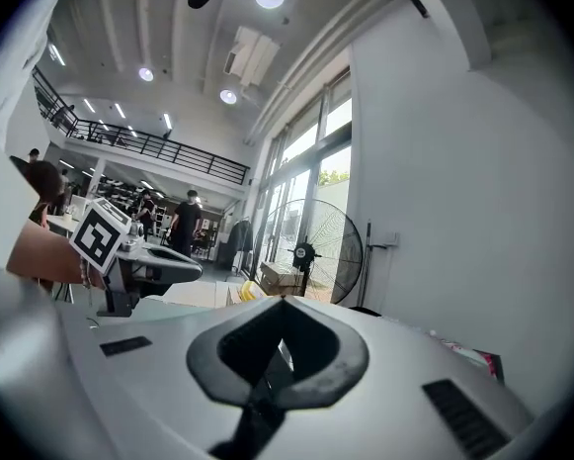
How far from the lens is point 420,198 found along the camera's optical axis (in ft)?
2.245

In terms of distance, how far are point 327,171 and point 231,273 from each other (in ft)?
11.799

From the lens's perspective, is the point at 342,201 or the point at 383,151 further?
the point at 342,201

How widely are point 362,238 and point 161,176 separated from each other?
6.517m

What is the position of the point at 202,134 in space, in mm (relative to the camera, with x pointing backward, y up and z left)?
(-4695, 3738, 3334)

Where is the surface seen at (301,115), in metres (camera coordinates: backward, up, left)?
(-3.561, 3.256, -0.434)

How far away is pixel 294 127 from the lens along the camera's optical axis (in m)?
3.824

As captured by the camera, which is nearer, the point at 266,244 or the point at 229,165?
the point at 266,244

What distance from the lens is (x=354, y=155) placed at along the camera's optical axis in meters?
1.189

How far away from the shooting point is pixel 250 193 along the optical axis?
15.799 ft

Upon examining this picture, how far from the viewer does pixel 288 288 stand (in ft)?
4.770

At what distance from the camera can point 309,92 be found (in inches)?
114.31

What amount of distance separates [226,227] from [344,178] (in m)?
4.608

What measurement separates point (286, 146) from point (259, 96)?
7.802ft

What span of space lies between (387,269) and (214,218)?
19.239 feet

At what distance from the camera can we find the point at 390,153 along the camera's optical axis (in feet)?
2.887

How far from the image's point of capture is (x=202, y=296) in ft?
6.965

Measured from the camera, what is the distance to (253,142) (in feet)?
18.709

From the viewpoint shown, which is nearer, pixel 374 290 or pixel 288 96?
pixel 374 290

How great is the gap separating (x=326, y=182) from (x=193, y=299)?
2655 millimetres

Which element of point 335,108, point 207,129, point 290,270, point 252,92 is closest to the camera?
point 290,270

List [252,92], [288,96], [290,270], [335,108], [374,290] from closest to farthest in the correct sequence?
[374,290] < [290,270] < [335,108] < [288,96] < [252,92]

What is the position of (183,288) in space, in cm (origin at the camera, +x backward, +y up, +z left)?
(-217.2, -102.4, 178.0)
